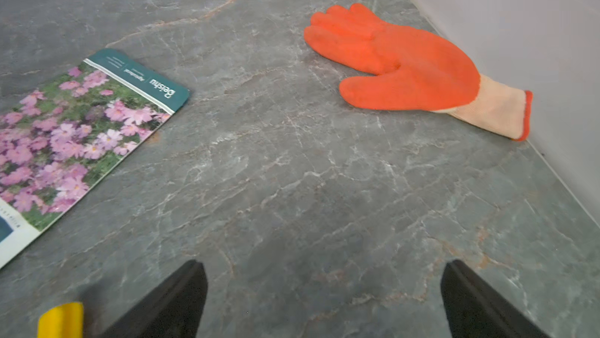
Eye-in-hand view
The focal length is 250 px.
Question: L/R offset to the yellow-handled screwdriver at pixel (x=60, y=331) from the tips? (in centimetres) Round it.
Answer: Left by 13 centimetres

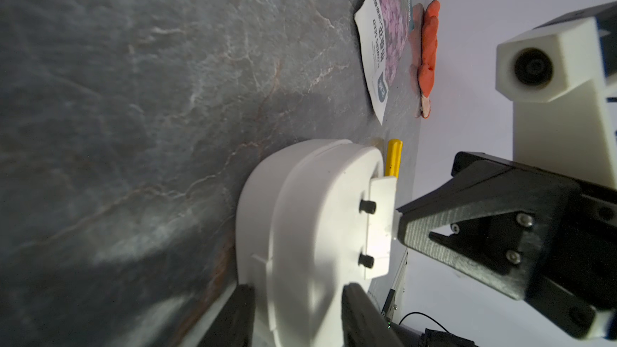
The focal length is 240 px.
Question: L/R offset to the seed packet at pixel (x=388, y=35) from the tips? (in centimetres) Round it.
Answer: Right by 9 centimetres

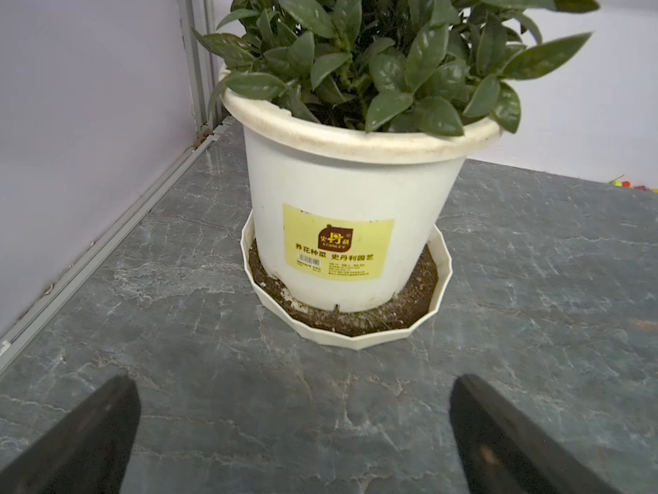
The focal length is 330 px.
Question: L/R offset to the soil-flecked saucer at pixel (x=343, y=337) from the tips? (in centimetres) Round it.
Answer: Right by 4 centimetres

